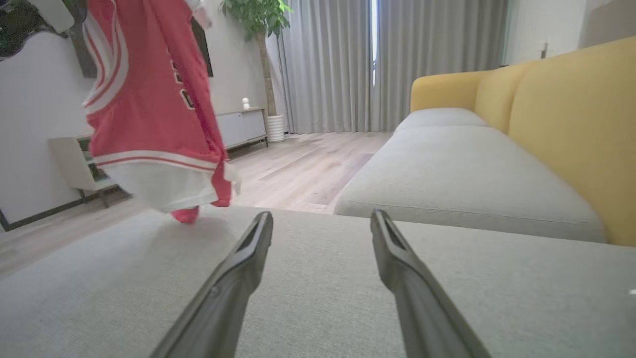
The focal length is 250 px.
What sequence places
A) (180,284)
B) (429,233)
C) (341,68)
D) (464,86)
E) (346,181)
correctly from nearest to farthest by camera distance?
(180,284) < (429,233) < (346,181) < (464,86) < (341,68)

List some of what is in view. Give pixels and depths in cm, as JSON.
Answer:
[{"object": "red-and-white cloth garment", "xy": [149, 99], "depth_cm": 30.9}]

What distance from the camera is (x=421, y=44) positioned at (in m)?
3.003

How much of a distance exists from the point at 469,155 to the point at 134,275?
0.879 m

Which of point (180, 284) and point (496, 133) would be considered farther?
point (496, 133)

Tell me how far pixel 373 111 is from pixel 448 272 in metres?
3.579

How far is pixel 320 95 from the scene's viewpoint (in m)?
3.754

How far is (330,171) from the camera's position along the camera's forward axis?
6.459 ft

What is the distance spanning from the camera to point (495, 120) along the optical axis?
144.2 cm

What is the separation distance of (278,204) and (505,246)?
125.7 cm

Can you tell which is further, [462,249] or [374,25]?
[374,25]

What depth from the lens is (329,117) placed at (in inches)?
150.29

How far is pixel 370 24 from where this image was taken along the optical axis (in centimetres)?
313.5

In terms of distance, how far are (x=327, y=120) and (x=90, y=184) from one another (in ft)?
9.941

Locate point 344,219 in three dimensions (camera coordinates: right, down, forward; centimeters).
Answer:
(4.6, 3.7, 43.8)

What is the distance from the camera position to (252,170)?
7.253 feet

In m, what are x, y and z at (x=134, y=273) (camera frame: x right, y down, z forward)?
(-0.255, 0.104, 0.333)

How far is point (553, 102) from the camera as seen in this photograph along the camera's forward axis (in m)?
0.772
